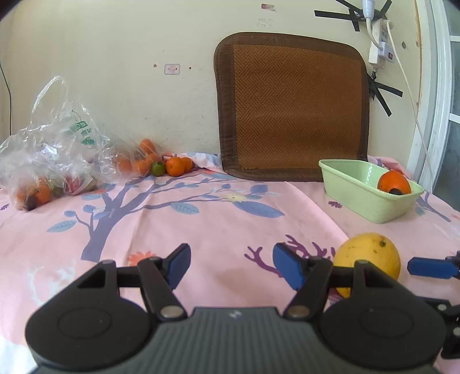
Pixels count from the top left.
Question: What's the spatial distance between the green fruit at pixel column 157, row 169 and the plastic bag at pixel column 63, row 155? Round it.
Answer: Approximately 19 cm.

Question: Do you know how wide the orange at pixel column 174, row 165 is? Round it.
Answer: Close to 4 cm.

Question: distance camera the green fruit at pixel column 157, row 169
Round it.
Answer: It's 39 cm away.

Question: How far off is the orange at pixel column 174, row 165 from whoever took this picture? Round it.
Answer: The camera is 39 cm from the orange at pixel column 174, row 165.

